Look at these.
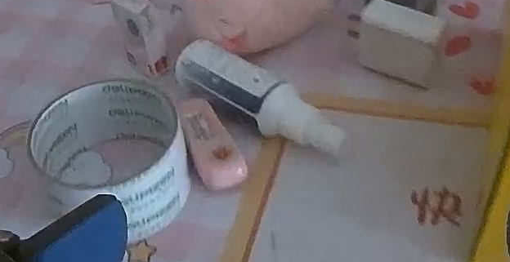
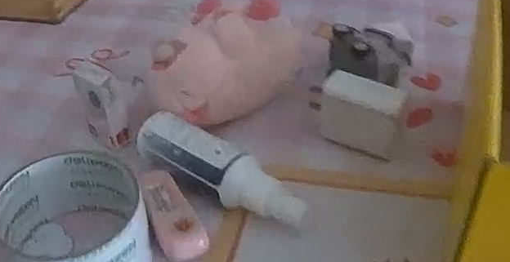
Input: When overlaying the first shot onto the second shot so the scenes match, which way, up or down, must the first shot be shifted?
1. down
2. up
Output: 1.
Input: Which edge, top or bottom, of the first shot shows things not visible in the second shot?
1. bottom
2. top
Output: 1.
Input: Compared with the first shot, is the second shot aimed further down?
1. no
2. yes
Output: 1.
